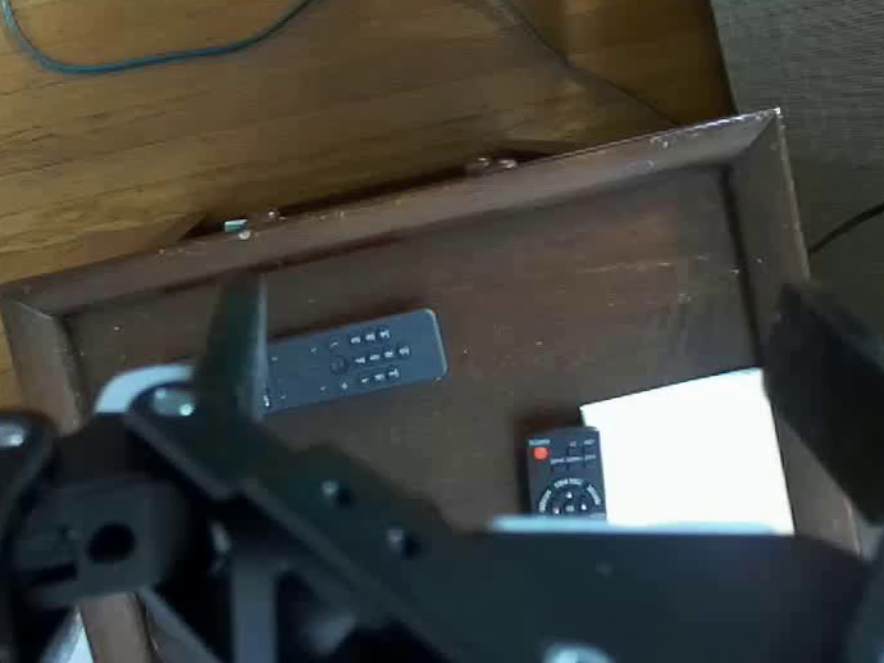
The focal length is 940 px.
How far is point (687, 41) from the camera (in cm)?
127.7
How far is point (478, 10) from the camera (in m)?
1.264
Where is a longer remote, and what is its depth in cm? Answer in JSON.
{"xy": [565, 475], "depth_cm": 60.9}
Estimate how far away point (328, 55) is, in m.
1.259
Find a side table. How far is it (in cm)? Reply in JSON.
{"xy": [597, 253], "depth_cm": 62.1}
